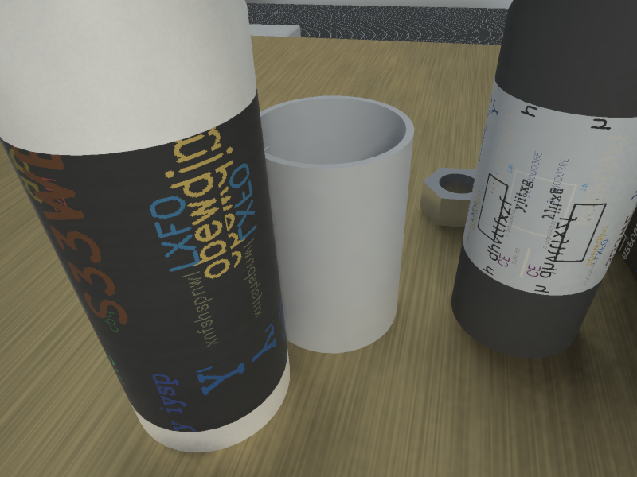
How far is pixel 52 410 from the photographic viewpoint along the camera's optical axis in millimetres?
198

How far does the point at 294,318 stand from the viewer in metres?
0.209

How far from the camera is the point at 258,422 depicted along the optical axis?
0.184 m

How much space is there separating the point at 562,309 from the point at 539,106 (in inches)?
3.49

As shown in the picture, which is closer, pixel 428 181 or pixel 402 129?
pixel 402 129

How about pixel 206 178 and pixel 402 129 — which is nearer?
pixel 206 178

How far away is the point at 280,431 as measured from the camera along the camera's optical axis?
186 millimetres

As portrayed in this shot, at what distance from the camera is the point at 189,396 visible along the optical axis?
0.158m

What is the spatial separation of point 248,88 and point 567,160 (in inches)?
4.16

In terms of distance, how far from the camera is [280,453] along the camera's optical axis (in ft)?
0.588

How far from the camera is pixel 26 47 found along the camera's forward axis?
0.291 ft

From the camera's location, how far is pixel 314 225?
0.172 meters

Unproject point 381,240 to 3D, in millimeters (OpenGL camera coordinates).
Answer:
(25, -1, -184)

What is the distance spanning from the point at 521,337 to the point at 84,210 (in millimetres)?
179

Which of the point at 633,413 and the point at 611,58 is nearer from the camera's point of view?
the point at 611,58

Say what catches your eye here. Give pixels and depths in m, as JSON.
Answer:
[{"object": "mug", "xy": [338, 215], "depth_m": 0.168}]

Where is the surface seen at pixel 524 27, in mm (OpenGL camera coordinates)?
(64, 66, -145)

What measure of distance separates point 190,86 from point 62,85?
0.99 inches
